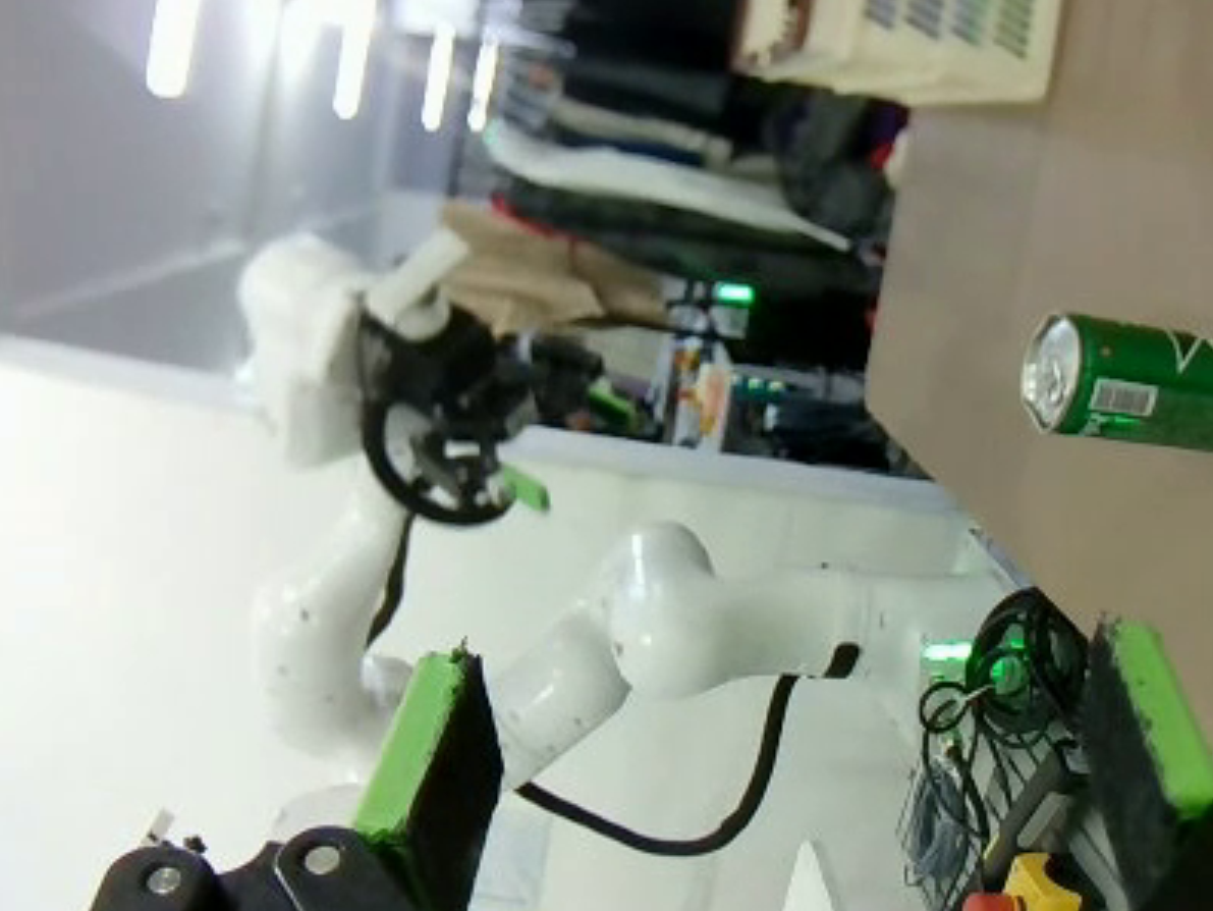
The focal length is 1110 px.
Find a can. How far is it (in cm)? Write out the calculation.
Pixel: (1174, 386)
Opposite edges: (1164, 445), (1177, 332)
Size in pixels = sqrt((1177 - 1164)**2 + (445 - 332)**2) = 114 px
True size ~ 4.8 cm
Distance = focal length * true size / size in pixels = 1110 * 4.8 / 114 = 46.7 cm
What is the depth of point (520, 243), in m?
2.06
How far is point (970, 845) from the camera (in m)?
0.91
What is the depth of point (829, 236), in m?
2.00
